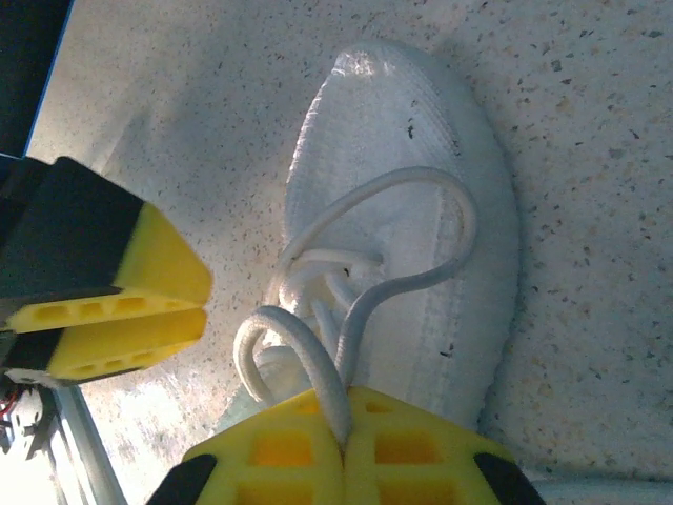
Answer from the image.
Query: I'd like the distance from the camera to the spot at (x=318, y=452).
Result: approximately 6.5 cm
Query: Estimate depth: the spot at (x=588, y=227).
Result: approximately 13.5 cm
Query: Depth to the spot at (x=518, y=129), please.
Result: approximately 15.4 cm
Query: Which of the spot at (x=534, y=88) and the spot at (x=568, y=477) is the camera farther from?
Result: the spot at (x=534, y=88)
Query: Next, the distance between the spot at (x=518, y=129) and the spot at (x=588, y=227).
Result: approximately 4.5 cm
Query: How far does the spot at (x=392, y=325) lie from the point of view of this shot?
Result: approximately 13.7 cm
